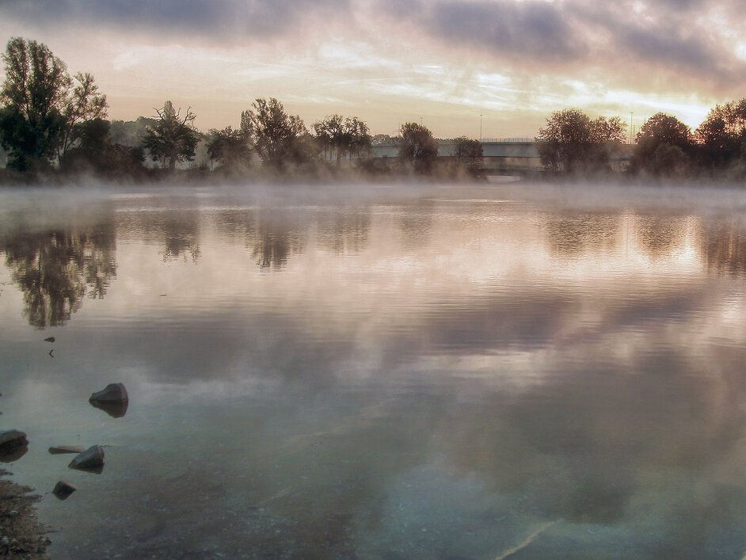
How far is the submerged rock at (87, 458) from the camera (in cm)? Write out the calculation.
Opposite edges: (68, 464), (104, 464)
True size ≈ 36.8 cm
Apparent size = 104 - 68 = 36 px
Focal length ≈ 700 px
Distance from the camera = focal length × true size / apparent size = 700 × 36.8 / 36 = 715.6 cm
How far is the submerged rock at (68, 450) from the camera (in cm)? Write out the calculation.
Opposite edges: (47, 450), (85, 449)
True size ≈ 40.4 cm
Apparent size = √((85 - 47)² + (450 - 449)²) = 38 px
Distance from the camera = focal length × true size / apparent size = 700 × 40.4 / 38 = 744.2 cm
